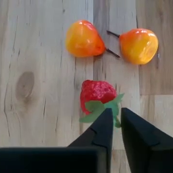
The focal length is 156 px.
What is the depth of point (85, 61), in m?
0.152
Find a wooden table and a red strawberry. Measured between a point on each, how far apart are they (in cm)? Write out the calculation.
Wooden table: at (5, 72), depth ≈ 15.0 cm
Red strawberry: at (97, 94), depth ≈ 12.0 cm
Gap in the image plane ≈ 9.3 cm
Depth gap = 15.0 - 12.0 = 3.0 cm
Distance = √(gap in the image plane² + depth gap²) = √(9.3² + 3.0²) = 9.8 cm
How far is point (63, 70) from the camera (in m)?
0.151
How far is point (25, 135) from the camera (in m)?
0.142
